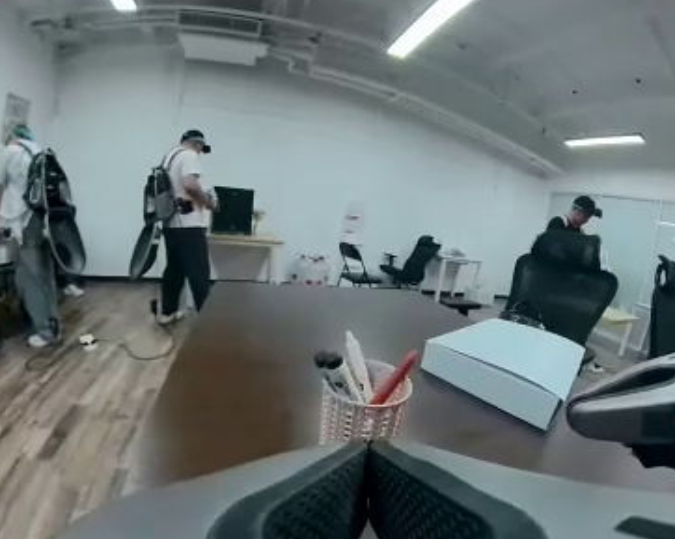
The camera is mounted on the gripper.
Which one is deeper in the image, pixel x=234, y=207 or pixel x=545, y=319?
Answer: pixel x=234, y=207
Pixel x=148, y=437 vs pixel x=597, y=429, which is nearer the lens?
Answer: pixel x=597, y=429
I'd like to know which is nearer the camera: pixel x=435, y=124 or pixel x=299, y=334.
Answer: pixel x=299, y=334
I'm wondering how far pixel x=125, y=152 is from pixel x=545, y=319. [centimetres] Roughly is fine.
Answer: 454 cm
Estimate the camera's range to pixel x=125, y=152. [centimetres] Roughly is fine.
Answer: 313 cm
